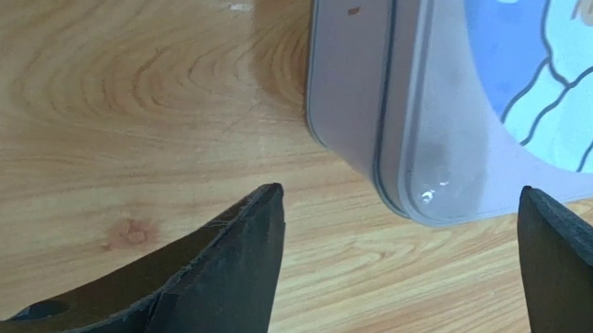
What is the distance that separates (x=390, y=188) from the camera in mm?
163

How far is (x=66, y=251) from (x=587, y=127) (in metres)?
0.17

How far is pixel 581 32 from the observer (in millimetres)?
165

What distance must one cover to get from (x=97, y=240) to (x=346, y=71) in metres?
0.09

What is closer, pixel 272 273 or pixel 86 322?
pixel 86 322

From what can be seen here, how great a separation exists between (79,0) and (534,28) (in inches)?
4.91

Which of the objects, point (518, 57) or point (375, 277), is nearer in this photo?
point (518, 57)

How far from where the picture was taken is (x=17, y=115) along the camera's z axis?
173 millimetres

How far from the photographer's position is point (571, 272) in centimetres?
9.3

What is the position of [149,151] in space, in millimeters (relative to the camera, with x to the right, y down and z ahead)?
(-44, -5, 191)

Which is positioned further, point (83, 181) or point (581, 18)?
point (83, 181)

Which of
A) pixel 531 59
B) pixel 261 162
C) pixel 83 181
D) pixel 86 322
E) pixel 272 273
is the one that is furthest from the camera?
pixel 261 162

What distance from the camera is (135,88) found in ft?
0.60

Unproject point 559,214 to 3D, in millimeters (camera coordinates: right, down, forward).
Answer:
(52, 10, 111)

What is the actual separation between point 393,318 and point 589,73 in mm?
144

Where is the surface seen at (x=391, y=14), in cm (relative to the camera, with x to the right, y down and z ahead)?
(2.5, -3.9, 14.9)

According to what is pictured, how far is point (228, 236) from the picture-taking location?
0.356ft

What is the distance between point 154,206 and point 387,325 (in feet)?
0.40

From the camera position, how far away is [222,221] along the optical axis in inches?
4.70

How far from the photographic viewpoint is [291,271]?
0.23 m

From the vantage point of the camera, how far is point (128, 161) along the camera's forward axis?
19.0 cm

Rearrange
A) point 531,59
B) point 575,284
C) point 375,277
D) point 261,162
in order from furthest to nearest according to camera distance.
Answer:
point 375,277 → point 261,162 → point 531,59 → point 575,284

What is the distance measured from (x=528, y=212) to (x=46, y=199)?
13.6 centimetres
